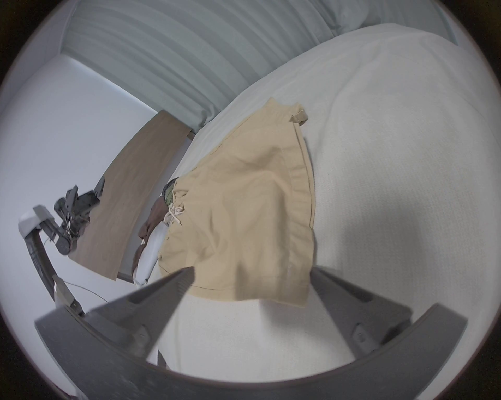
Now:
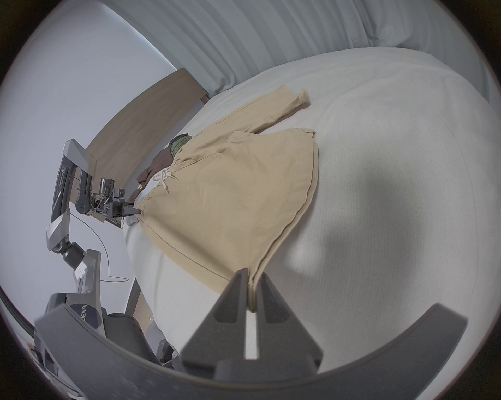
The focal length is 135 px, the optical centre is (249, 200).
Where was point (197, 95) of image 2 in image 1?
[182, 133]
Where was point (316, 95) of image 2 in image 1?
[308, 101]
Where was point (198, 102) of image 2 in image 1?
[185, 139]
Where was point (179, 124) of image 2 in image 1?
[171, 166]
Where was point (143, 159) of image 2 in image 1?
[142, 209]
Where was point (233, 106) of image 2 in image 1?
[218, 138]
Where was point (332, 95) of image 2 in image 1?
[326, 96]
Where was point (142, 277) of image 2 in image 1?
[162, 349]
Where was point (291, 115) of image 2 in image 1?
hidden
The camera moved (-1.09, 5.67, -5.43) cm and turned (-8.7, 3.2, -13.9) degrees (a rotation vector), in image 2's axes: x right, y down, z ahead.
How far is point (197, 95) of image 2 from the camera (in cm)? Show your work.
Same point in image 1: (182, 133)
Lens distortion: too large to triangulate
Depth by eye ≈ 109.6 cm
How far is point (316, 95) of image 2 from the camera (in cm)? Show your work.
Same point in image 1: (308, 101)
Lens distortion: too large to triangulate
Depth by eye ≈ 24.4 cm
